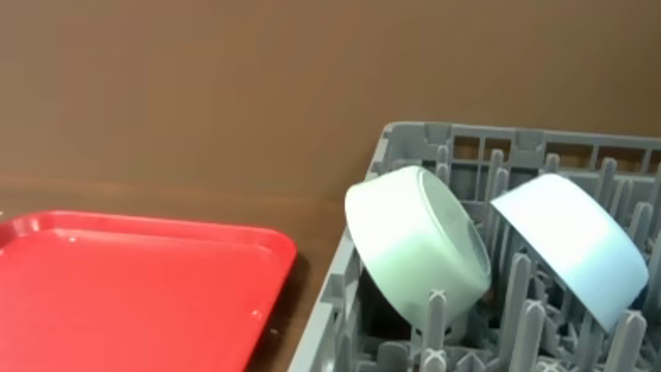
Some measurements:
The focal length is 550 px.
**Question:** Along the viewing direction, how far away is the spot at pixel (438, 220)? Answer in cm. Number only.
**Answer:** 33.2

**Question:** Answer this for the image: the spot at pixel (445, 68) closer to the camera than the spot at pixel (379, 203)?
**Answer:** No

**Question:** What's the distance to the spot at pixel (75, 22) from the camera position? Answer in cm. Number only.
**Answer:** 61.0

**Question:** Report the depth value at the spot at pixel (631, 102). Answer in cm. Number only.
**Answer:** 53.5

